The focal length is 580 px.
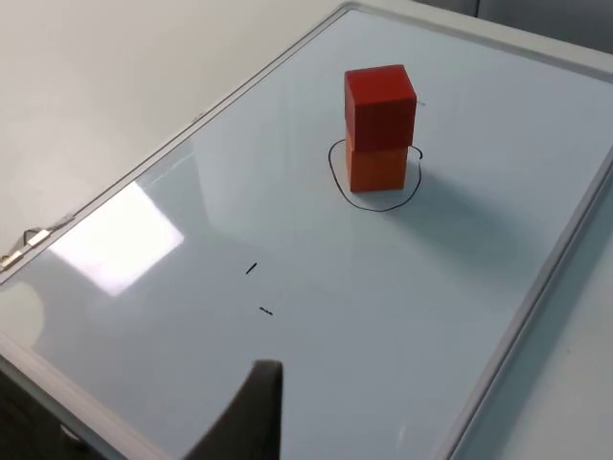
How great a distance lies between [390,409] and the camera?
1.313ft

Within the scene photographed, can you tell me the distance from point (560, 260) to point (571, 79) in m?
0.263

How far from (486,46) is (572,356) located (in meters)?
0.413

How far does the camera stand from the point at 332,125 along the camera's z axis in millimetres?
607

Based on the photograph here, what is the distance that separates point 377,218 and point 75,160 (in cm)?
31.7

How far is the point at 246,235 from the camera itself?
51.2cm

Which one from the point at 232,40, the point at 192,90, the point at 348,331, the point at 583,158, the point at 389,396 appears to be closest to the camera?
the point at 389,396

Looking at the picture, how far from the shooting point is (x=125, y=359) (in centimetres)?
43.7

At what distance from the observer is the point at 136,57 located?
72.7cm

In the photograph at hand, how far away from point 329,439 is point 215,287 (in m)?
0.156

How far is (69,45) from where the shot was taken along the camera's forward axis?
75.4 cm

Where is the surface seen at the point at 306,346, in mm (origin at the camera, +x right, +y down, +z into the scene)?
(1, 74, 435)

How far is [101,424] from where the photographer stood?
40.8 centimetres

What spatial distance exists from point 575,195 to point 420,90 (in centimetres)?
20.5

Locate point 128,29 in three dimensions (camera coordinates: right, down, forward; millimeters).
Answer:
(-232, -286, 773)

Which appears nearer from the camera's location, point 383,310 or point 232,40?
point 383,310

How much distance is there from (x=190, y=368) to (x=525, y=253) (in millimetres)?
282

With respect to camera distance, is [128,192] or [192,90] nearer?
[128,192]

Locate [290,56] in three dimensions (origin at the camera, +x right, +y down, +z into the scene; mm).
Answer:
(-18, -229, 702)

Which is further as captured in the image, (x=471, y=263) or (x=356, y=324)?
(x=471, y=263)

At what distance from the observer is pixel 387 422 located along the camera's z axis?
39.4 cm

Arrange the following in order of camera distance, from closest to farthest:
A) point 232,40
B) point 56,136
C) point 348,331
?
point 348,331, point 56,136, point 232,40

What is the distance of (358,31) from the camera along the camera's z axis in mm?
730
